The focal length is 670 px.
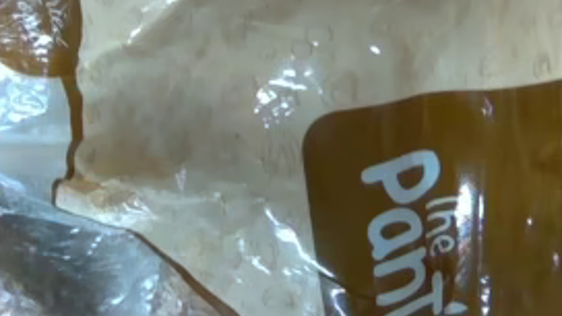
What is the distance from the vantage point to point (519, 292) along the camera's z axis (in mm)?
121

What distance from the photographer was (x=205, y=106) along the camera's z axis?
114mm

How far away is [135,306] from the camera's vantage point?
0.418 feet

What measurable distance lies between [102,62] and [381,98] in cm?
4.7

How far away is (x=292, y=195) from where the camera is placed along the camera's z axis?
0.12 metres

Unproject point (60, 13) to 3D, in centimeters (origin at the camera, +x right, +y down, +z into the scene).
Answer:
(-3.6, -2.4, 11.1)

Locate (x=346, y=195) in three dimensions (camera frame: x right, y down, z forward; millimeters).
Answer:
(11, 6, 116)

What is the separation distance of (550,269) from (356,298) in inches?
1.39

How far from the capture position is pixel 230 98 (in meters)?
0.11

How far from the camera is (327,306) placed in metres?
0.12

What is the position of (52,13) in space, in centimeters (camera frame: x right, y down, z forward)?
(-3.8, -2.4, 11.1)

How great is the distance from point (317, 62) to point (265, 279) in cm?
4.0

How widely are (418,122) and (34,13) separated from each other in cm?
6.7

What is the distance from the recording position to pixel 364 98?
0.11 metres

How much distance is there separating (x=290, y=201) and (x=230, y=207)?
0.01 meters

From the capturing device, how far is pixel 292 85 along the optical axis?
0.364ft

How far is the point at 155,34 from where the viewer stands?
110 mm
